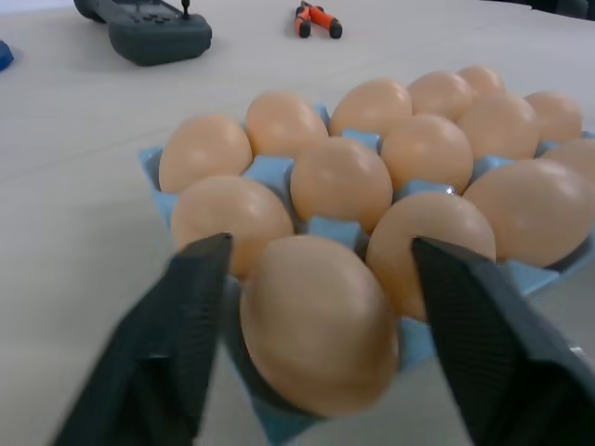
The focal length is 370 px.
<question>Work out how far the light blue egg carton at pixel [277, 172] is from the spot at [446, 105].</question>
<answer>The light blue egg carton at pixel [277, 172] and the spot at [446, 105] sit about 109 mm from each other.</answer>
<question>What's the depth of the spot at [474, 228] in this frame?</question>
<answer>The scene depth at the spot at [474, 228] is 122 mm.</answer>
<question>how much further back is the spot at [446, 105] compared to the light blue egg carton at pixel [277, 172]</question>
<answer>Relative to the light blue egg carton at pixel [277, 172], the spot at [446, 105] is further back by 45 mm.</answer>
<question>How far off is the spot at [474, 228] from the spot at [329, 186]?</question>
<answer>The spot at [474, 228] lies at a distance from the spot at [329, 186] of about 51 mm.</answer>
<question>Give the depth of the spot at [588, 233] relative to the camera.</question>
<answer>The spot at [588, 233] appears at a camera distance of 133 mm.</answer>
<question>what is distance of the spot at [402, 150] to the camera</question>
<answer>The depth of the spot at [402, 150] is 156 mm.</answer>
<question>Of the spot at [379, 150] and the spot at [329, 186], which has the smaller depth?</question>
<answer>Of the two, the spot at [379, 150] and the spot at [329, 186], the one nearest the camera is the spot at [329, 186].</answer>
